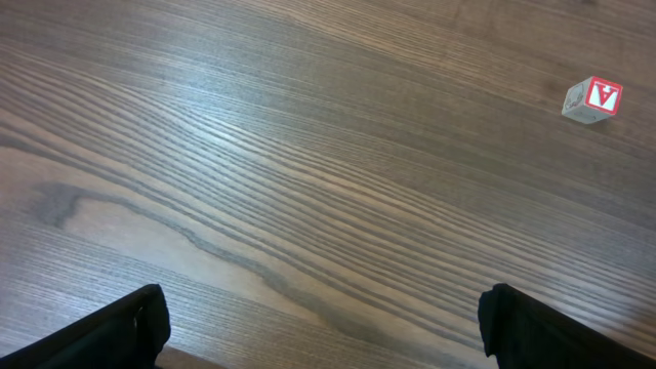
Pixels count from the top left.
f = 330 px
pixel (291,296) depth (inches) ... 12.3
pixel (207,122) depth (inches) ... 13.0
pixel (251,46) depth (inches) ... 13.3
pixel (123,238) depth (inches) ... 12.5
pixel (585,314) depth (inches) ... 12.2
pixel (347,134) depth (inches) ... 13.0
